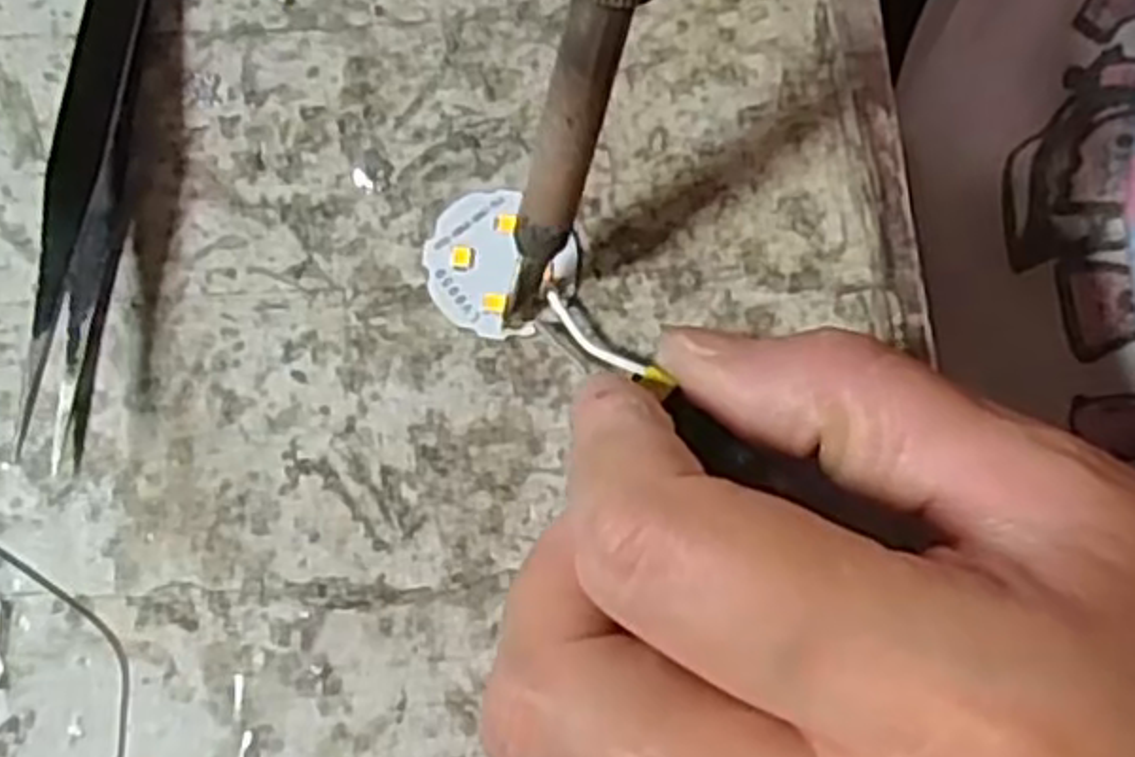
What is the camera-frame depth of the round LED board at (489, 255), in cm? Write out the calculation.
Edges: (422, 264), (580, 264)
True size across the line of sight ≈ 2.5 cm
Size in pixels = 580 − 422 = 158 px
Focal length ≈ 1160 px
Distance from the camera = focal length × true size / size in pixels = 1160 × 2.5 / 158 = 18.4 cm
